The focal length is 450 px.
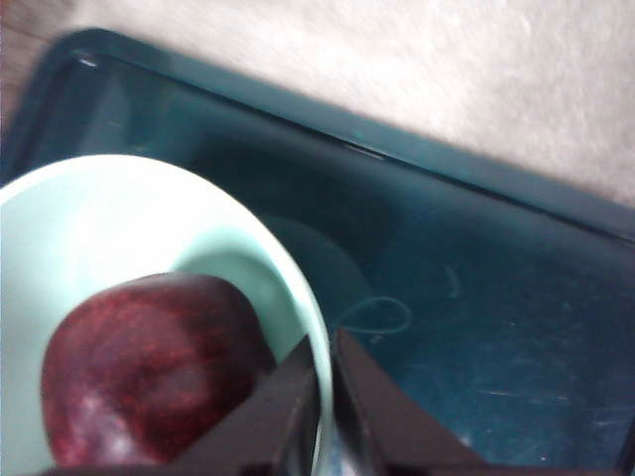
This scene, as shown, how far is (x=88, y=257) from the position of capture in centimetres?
14.1

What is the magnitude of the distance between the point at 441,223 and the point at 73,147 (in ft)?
0.486

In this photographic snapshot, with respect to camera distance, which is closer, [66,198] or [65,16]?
[66,198]

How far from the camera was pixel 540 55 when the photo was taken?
158 millimetres

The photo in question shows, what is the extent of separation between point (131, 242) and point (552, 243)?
0.447 feet

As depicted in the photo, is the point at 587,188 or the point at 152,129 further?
the point at 152,129

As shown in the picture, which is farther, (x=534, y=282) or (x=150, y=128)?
(x=150, y=128)

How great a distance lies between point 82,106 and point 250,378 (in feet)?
0.449

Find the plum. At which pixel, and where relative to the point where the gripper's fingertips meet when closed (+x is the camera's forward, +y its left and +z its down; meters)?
(149, 367), offset (-0.018, 0.042, 0.001)

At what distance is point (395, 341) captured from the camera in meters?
0.153

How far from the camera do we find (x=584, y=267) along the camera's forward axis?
14.5 centimetres

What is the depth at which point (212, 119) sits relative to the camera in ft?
0.569

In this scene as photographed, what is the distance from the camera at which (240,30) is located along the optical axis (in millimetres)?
178

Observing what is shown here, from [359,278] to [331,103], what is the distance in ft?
0.218

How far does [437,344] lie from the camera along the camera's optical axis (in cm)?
15.1

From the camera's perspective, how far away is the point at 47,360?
0.112 m

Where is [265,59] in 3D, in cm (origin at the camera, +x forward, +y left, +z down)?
(17.5, 2.3, -6.9)

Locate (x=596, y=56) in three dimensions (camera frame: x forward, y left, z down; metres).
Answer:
(0.155, -0.094, -0.063)
